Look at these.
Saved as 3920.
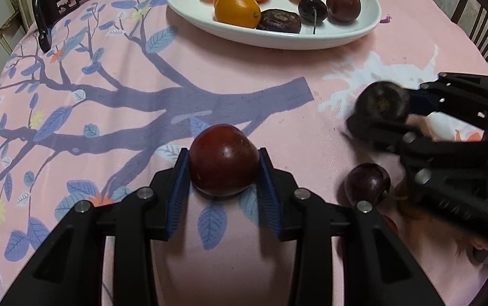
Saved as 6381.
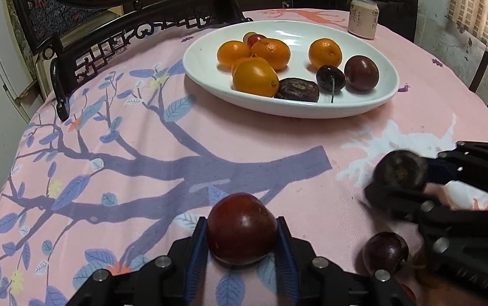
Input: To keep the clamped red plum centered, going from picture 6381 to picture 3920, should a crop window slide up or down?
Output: Up
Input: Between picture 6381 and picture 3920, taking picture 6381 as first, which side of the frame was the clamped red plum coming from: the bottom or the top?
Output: The bottom
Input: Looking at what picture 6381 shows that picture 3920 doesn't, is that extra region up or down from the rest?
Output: Up
